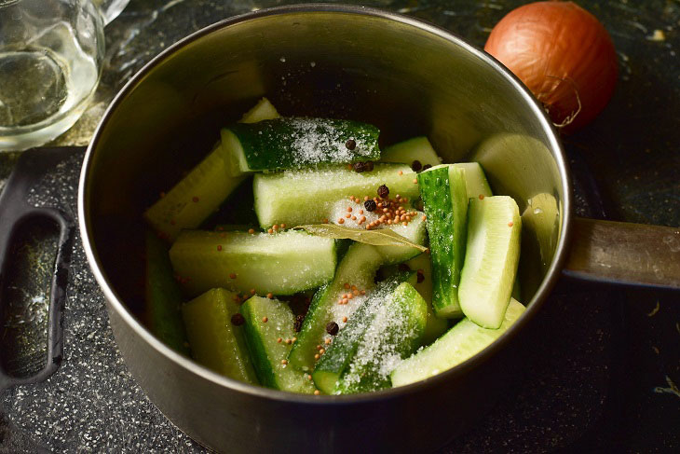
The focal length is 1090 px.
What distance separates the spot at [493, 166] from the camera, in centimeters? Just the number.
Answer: 49.0
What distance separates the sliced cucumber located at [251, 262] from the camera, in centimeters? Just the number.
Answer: 46.2
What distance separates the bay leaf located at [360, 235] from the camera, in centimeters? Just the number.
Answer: 45.2
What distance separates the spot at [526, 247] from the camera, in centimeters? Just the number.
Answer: 46.8
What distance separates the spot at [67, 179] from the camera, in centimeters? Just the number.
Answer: 52.8
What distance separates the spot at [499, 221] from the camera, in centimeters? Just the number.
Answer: 45.2
